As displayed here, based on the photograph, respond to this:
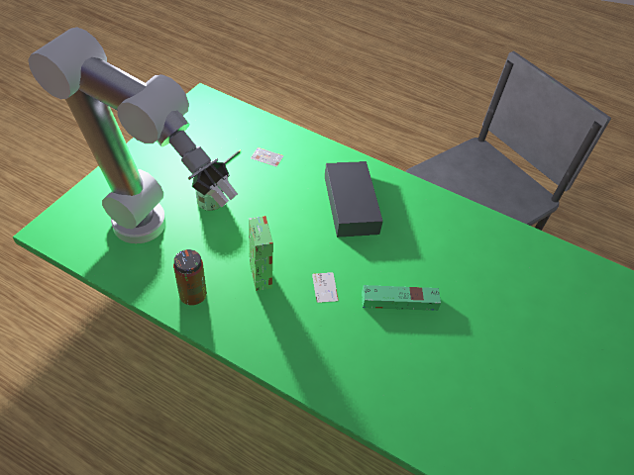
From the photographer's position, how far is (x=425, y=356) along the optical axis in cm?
135.7

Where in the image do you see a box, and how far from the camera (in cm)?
(400, 298), 141.3 cm

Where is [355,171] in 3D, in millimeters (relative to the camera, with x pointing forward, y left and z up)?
(1647, -107, 186)

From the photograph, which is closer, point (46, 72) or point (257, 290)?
point (46, 72)

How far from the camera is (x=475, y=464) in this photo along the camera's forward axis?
1.207m

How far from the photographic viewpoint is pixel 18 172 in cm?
265.3

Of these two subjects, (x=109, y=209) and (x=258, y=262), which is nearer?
(x=258, y=262)

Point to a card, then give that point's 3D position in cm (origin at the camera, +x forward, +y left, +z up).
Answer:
(266, 156), at (173.9, 14.9, 24.0)

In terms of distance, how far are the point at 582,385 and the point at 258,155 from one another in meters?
1.056

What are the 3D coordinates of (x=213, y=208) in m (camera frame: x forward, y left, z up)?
(1.581, 0.280, 0.079)

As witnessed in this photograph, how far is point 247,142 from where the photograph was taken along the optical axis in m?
1.775

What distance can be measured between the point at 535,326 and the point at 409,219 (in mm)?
431

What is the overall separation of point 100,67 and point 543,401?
1190mm

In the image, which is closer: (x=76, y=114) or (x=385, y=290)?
(x=76, y=114)

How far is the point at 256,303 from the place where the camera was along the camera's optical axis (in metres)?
1.415

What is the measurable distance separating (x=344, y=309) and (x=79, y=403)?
1.124m

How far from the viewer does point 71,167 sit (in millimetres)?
2697

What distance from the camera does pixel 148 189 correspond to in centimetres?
144.1

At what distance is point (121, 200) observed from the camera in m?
1.395
